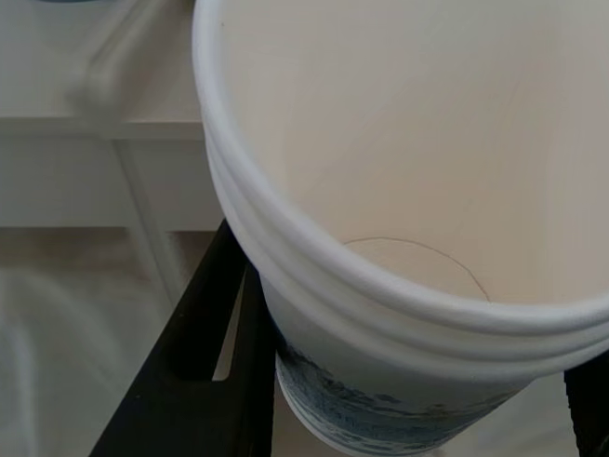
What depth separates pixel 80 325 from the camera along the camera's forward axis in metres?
0.71

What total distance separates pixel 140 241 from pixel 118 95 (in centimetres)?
13.0

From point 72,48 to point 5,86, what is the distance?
0.06 m

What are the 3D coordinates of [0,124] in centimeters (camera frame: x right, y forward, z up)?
(-19.4, 40.9, 6.7)

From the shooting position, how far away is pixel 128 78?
1.322 feet

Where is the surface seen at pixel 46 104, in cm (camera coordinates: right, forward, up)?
(-16.7, 41.2, 8.1)

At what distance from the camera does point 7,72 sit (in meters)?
0.45

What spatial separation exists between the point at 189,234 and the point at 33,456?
435 mm

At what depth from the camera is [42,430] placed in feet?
2.44

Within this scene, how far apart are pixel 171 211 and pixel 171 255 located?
0.167 ft

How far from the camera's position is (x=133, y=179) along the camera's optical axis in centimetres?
43.7

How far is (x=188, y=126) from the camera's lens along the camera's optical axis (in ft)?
1.28

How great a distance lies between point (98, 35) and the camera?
41.7 cm

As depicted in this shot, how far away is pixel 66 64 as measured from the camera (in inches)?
17.77

